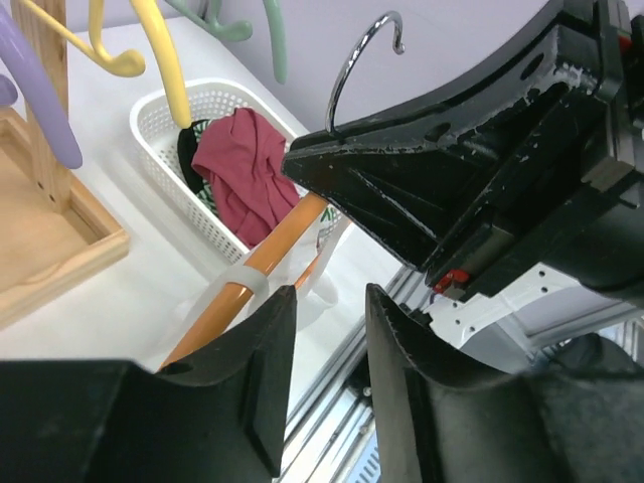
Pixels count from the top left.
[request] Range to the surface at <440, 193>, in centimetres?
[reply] approx. 15.4 centimetres
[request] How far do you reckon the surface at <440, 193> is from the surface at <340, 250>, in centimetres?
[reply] approx. 57.1 centimetres
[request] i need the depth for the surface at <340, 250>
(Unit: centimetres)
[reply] approx. 72.3 centimetres
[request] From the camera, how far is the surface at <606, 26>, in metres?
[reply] approx. 0.106 metres
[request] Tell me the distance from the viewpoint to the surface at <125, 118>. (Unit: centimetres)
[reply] approx. 64.3 centimetres
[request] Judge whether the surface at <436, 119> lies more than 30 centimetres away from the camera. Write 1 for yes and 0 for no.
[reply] 0
